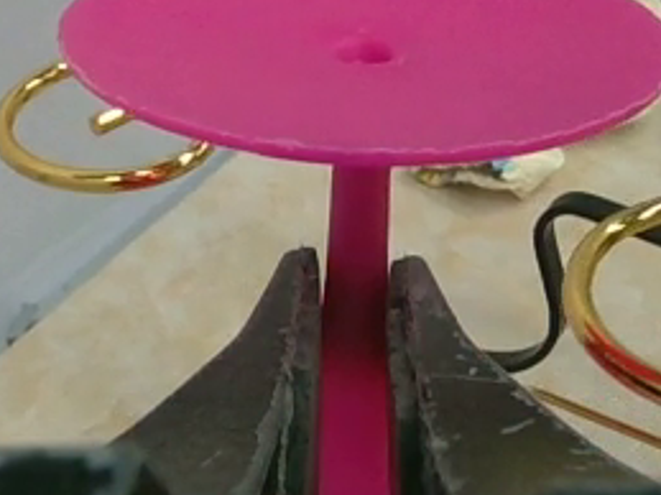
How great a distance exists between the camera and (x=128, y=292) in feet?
1.75

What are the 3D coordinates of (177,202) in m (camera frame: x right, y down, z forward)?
(-0.091, -0.028, 0.598)

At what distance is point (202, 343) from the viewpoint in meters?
0.51

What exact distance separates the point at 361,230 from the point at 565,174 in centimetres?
53.7

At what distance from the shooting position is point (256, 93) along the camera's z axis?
0.351ft

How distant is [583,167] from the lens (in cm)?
65.1

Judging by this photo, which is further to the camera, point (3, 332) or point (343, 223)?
point (3, 332)

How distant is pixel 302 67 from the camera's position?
0.372ft

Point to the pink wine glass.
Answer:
(366, 44)

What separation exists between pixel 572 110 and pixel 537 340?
0.43 metres

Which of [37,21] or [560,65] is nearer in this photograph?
[560,65]

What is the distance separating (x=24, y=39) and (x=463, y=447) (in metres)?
0.45

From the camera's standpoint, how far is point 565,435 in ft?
0.28

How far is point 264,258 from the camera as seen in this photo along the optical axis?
561 millimetres

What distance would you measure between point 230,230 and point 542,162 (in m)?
0.20

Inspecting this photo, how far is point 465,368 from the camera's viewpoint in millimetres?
101

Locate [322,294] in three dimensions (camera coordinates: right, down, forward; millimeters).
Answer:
(-1, 6, 129)

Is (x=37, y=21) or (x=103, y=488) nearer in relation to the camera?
(x=103, y=488)
